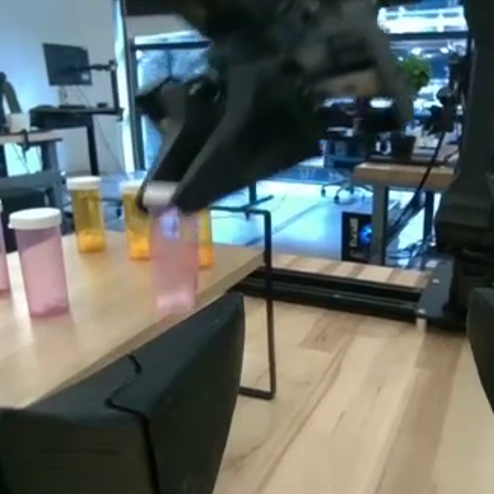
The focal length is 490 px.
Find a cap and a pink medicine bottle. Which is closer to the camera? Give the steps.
Cap: at (43, 217), depth ~ 27.8 cm
Pink medicine bottle: at (175, 244), depth ~ 23.0 cm
Compare the depths: 23.0 < 27.8
Closer to the camera: pink medicine bottle
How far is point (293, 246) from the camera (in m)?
3.322
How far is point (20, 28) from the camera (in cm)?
367.9
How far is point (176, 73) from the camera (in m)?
0.286
